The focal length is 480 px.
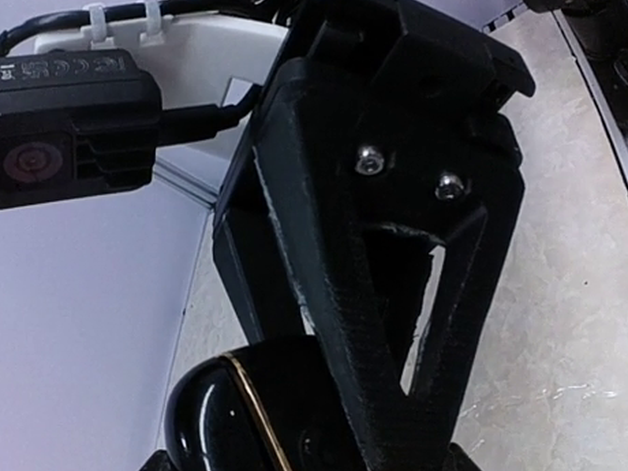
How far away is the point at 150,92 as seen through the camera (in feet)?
0.343

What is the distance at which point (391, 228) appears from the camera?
0.115m

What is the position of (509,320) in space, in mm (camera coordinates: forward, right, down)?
(360, 156, 67)

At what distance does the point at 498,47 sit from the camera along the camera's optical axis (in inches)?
4.55

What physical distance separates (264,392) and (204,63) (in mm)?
86

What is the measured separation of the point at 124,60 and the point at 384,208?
2.83 inches

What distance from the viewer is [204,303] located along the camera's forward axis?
78.2 cm

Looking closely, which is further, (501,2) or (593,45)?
(501,2)

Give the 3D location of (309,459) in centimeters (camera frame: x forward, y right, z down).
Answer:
(8.4, -0.1, 4.2)

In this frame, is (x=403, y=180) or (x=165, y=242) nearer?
(x=403, y=180)

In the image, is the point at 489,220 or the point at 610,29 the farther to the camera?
the point at 610,29

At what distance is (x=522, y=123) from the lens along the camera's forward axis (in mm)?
436

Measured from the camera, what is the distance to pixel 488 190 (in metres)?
0.112

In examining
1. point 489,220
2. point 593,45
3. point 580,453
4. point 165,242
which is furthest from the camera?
point 165,242

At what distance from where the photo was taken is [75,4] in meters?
0.619

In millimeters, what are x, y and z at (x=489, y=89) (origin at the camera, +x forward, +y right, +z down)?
(116, 46, -38)

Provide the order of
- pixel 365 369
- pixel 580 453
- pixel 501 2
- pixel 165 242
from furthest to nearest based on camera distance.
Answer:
pixel 165 242, pixel 501 2, pixel 580 453, pixel 365 369

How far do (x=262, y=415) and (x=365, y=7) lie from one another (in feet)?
0.293

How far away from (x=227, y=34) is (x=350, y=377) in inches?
3.58

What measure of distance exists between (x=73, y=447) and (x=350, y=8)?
0.755m

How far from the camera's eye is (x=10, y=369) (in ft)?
2.000

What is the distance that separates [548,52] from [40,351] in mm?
796

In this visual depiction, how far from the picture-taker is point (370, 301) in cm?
9.1
